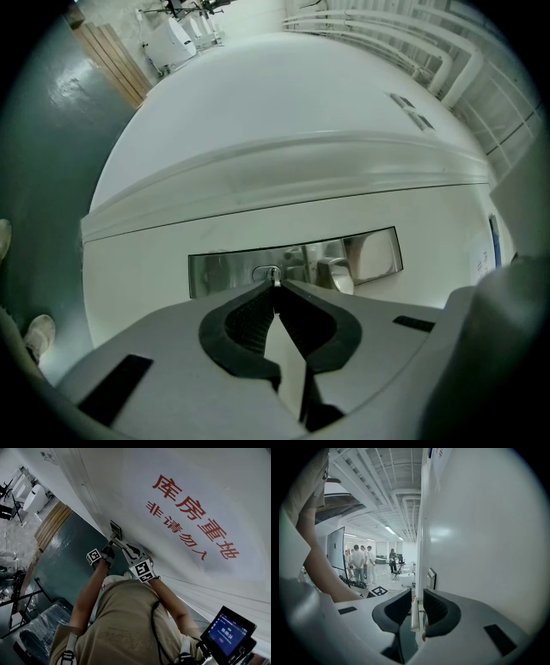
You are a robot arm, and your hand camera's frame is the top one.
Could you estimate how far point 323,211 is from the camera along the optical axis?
0.581 ft

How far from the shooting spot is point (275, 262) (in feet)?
0.53

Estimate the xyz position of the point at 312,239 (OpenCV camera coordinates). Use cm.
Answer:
(5.0, 3.0, 16.7)

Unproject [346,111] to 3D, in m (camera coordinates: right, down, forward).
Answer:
(0.160, -0.234, 0.221)

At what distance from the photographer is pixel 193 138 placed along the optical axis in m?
0.23

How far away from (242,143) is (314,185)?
0.443 feet

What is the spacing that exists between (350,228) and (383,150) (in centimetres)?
16.0

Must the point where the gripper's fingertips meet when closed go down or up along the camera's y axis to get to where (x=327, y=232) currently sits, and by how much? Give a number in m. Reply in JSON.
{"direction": "up", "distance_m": 0.032}

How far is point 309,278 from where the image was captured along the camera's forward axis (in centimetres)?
15.2

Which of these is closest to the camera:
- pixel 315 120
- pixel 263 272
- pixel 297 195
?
pixel 263 272

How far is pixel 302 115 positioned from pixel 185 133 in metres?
0.26

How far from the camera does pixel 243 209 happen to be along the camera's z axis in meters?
0.19

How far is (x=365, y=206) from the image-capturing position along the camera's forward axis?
0.17m

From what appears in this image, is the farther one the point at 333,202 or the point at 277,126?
the point at 277,126

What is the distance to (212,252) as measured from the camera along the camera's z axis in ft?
0.57

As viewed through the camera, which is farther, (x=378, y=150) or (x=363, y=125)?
(x=363, y=125)

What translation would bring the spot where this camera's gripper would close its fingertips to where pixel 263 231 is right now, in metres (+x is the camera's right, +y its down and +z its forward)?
(-0.023, -0.033, 0.066)

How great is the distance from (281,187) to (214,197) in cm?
10.3

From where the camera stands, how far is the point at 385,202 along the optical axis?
0.17 meters

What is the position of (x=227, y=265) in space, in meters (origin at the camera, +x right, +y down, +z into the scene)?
(-0.065, 0.066, 0.166)

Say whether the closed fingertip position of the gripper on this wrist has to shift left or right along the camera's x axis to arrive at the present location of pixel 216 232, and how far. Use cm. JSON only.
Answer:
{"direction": "left", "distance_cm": 9.4}

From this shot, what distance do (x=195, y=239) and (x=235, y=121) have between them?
24.4cm

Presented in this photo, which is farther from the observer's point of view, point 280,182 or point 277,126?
point 277,126

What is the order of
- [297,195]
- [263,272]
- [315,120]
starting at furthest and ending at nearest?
[315,120] → [297,195] → [263,272]

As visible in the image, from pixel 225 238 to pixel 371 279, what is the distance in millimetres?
213

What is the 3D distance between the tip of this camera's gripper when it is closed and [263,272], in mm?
57

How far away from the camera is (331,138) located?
184 millimetres
